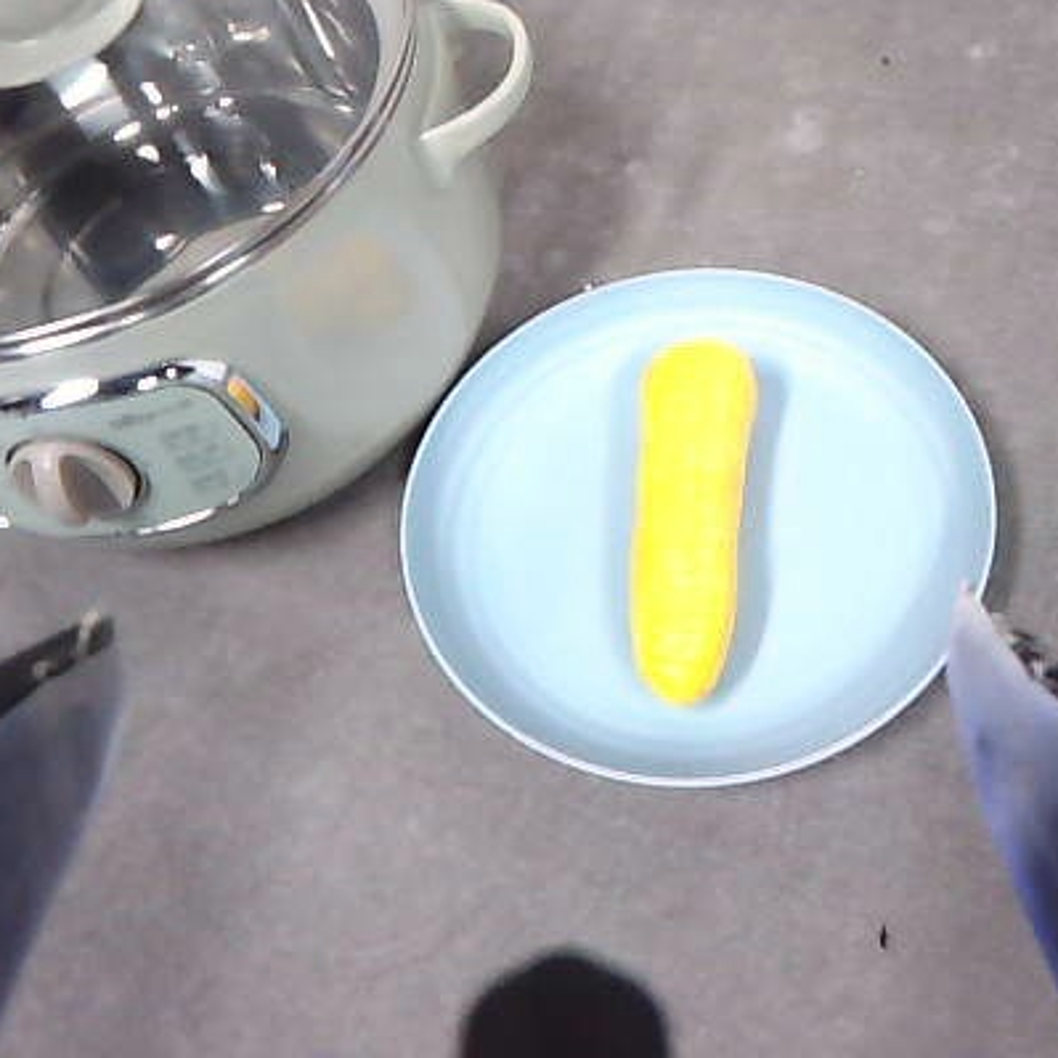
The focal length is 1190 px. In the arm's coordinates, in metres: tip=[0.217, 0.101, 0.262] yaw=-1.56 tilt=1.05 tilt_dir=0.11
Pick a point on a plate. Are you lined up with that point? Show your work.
Plate: pixel (871, 449)
Going straight down, the gripper lands: below the picture
Offset right in the picture ≈ 0.079 m
Offset up in the picture ≈ 0.191 m
Picture right, in the arm's axes = (cos(yaw), sin(yaw)) = (cos(-1.56), sin(-1.56)) = (0.011, -1.000)
Picture up, in the arm's axes = (-sin(yaw), cos(yaw)) = (1.000, 0.011)
Move = offset right * picture right + offset up * picture up = 0.079 * (0.011, -1.000) + 0.191 * (1.000, 0.011) = (0.192, -0.077) m
Target = tip + move = (0.217, 0.101) + (0.192, -0.077) = (0.409, 0.024) m
Length of the move = sqrt(0.192^2 + (-0.077)^2) = 0.207 m
Lined up (within 0.02 m)? 0.207 >= 0.02, so no
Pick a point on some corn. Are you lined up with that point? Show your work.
Corn: pixel (693, 515)
Going straight down, the gripper lands: below the picture
Offset right in the picture ≈ 0.015 m
Offset up in the picture ≈ 0.151 m
Picture right, in the arm's axes = (cos(yaw), sin(yaw)) = (cos(-1.56), sin(-1.56)) = (0.011, -1.000)
Picture up, in the arm's axes = (-sin(yaw), cos(yaw)) = (1.000, 0.011)
Move = offset right * picture right + offset up * picture up = 0.015 * (0.011, -1.000) + 0.151 * (1.000, 0.011) = (0.151, -0.013) m
Target = tip + move = (0.217, 0.101) + (0.151, -0.013) = (0.368, 0.088) m
Length of the move = sqrt(0.151^2 + (-0.013)^2) = 0.152 m
Lined up (within 0.02 m)? 0.152 >= 0.02, so no
